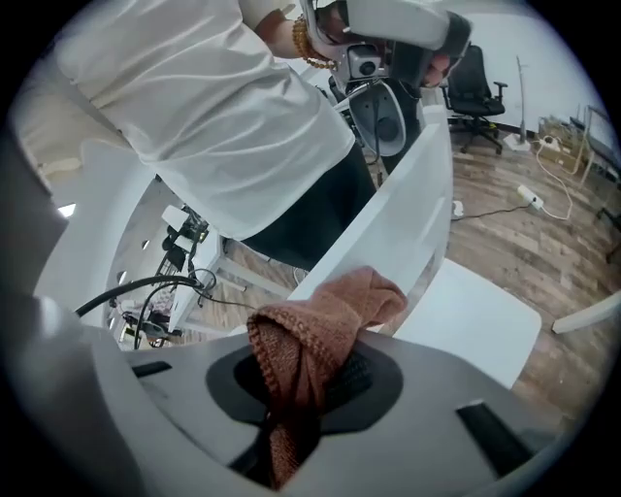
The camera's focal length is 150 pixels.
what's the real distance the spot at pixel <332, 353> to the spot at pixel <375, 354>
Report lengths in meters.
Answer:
approximately 0.022 meters
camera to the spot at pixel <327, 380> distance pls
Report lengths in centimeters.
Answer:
approximately 6.2 centimeters
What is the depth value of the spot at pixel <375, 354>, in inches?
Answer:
approximately 2.4 inches
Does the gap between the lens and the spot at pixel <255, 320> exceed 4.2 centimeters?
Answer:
yes
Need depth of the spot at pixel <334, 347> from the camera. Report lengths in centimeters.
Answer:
approximately 6.5 centimeters
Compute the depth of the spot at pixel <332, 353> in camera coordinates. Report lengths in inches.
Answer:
approximately 2.5 inches
